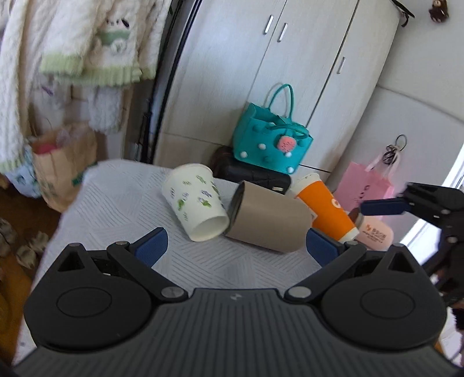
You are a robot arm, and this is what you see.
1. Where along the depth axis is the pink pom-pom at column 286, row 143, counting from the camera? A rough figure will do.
804 mm
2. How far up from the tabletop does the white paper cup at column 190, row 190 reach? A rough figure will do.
61 mm
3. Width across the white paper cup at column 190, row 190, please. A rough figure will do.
57 mm
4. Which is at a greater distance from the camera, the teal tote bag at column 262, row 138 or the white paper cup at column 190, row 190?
the teal tote bag
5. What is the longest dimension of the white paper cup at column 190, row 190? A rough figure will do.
95 mm
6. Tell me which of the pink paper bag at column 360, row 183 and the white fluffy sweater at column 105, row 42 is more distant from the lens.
the pink paper bag
